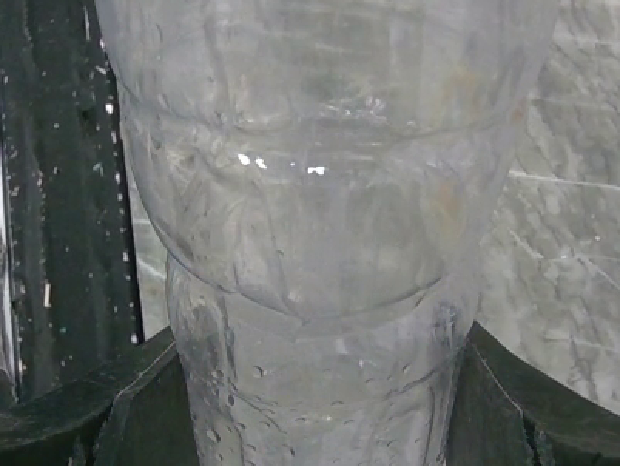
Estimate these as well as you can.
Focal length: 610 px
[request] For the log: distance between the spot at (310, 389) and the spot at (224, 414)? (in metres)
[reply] roughly 0.019 metres
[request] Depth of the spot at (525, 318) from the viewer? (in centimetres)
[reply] It's about 27.3 centimetres away.
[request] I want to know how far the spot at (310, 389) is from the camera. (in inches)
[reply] Roughly 4.4 inches.
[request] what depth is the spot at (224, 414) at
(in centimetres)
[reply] About 11.7 centimetres from the camera.
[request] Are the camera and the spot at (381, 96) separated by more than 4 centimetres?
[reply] Yes
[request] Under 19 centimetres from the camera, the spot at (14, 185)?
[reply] No
